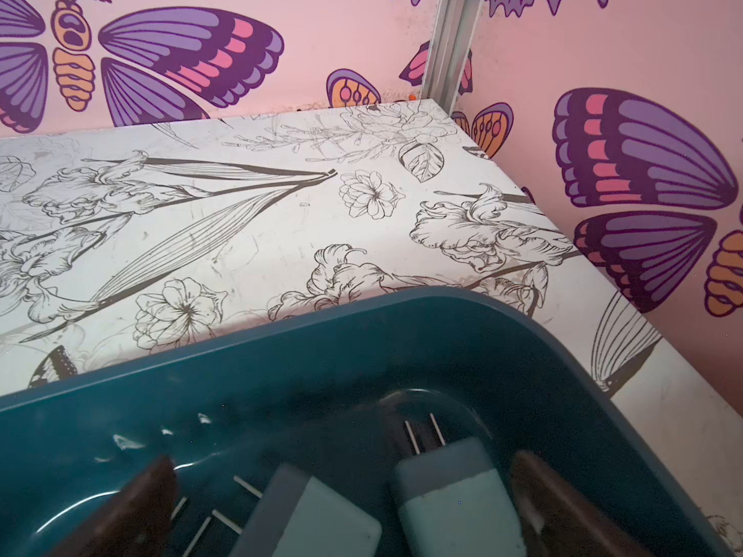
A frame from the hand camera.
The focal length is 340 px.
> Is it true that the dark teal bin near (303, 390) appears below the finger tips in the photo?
No
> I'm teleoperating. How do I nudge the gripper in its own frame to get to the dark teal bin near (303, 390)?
Left 21 mm; down 29 mm; forward 61 mm
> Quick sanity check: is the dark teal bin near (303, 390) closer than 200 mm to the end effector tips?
Yes
